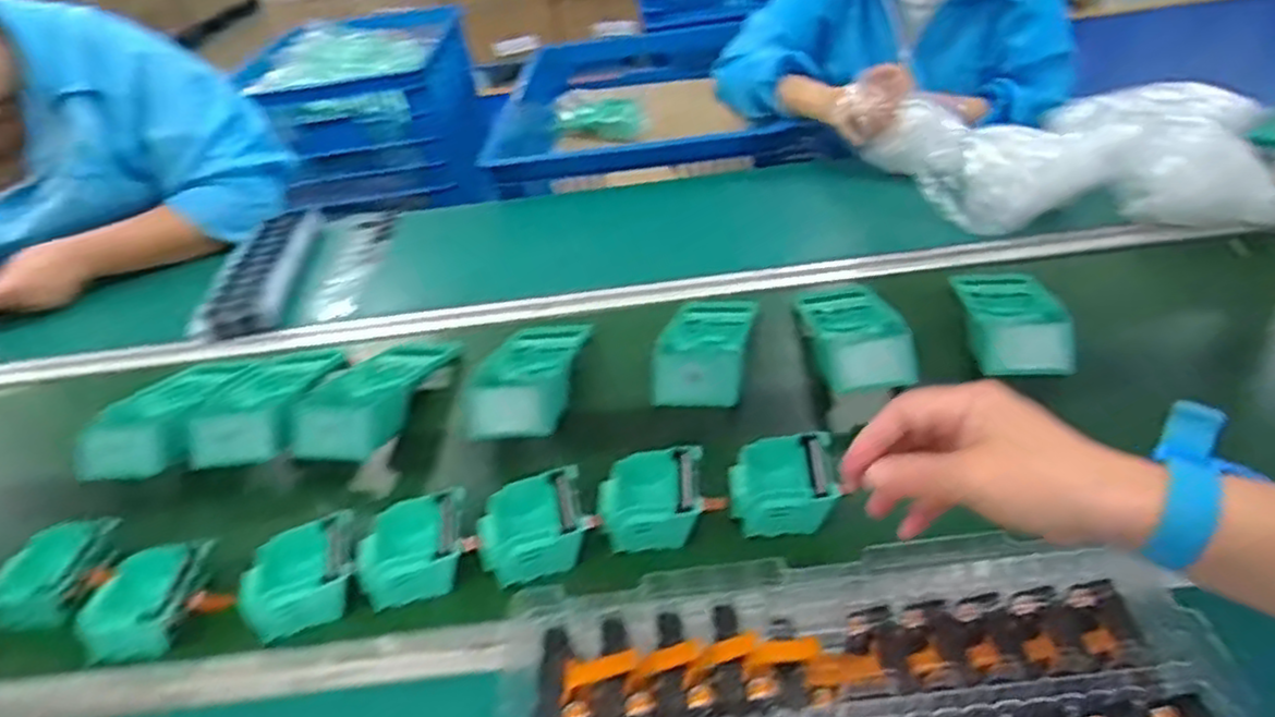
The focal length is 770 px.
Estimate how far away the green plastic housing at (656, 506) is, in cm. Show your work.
Edge pixels: (649, 450), (649, 551)
Actual span ~ 8.2 cm
Span in the image = 551 - 450 = 101 px
Depth = focal length * actual span / span in the image = 770 * 8.2 / 101 = 62.5 cm
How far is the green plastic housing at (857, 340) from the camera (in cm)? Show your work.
Edge pixels: (803, 336), (913, 336)
Actual span ~ 11.3 cm
Span in the image = 913 - 803 = 110 px
Depth = focal length * actual span / span in the image = 770 * 11.3 / 110 = 79.1 cm
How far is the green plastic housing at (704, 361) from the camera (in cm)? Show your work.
Edge pixels: (652, 354), (746, 354)
Actual span ~ 9.6 cm
Span in the image = 746 - 652 = 94 px
Depth = focal length * actual span / span in the image = 770 * 9.6 / 94 = 78.6 cm
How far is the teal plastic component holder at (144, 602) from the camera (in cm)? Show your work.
Edge pixels: (88, 662), (214, 543)
Actual span ~ 13.2 cm
Span in the image = sqrt((214 - 88)**2 + (662 - 543)**2) = 173 px
Depth = focal length * actual span / span in the image = 770 * 13.2 / 173 = 58.8 cm
